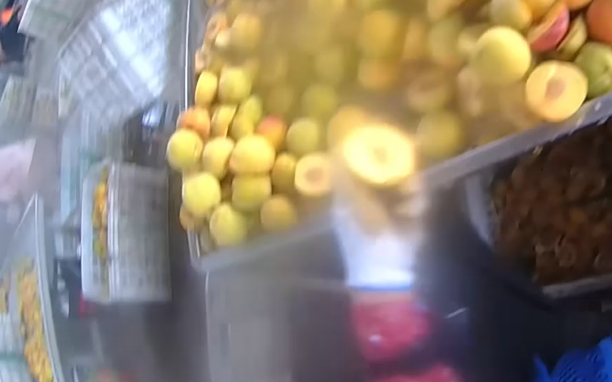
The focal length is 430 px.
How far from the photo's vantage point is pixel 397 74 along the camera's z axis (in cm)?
55.1

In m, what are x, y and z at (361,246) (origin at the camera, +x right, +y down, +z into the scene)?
(0.048, 0.050, 0.383)

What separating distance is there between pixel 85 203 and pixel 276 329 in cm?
115.9

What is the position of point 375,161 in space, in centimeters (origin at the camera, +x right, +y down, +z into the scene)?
(6.3, -2.6, 38.5)

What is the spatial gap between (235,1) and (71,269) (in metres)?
1.699

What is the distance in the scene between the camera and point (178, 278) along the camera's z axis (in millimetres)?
1620

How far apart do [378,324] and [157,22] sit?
3.223 ft

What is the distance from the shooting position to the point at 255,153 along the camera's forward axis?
0.635 meters

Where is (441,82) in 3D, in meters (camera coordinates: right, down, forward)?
(0.160, -0.129, 0.481)

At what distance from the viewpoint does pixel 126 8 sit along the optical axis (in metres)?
0.958

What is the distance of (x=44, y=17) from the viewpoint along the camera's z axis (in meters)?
1.941

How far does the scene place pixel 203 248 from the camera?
2.410ft

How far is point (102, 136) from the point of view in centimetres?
191.5

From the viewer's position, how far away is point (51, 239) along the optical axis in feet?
6.295

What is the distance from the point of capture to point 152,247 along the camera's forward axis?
1612 millimetres
